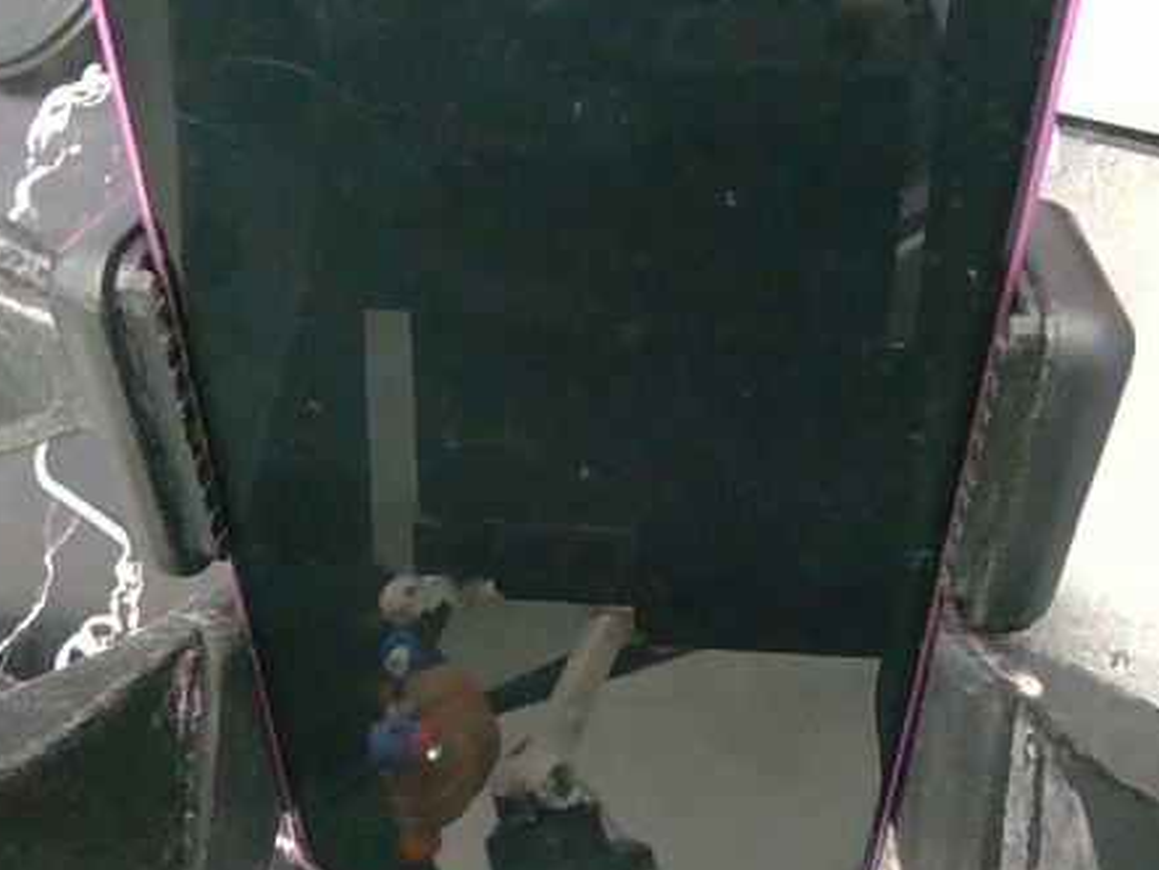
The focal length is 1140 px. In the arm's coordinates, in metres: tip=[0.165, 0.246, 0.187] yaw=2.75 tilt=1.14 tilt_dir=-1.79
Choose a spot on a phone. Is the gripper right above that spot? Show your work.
Phone: at (584, 90)
Where the gripper would land: (594, 585)
Error right in the image ≈ 0.029 m
Error up in the image ≈ 0.027 m
Image right, in the arm's axes = (cos(yaw), sin(yaw)) = (cos(2.75), sin(2.75)) = (-0.924, 0.382)
Image up, in the arm's axes = (-sin(yaw), cos(yaw)) = (-0.382, -0.924)
Move = error right × image right + error up × image up = 0.029 × (-0.924, 0.382) + 0.027 × (-0.382, -0.924) = (-0.037, -0.014) m
New position = tip + move = (0.165, 0.246) + (-0.037, -0.014) = (0.128, 0.232) m
Distance to move = √((-0.037)² + (-0.014)²) = 0.040 m
Lined up (within 0.02 m)? 0.040 ≥ 0.02, so no
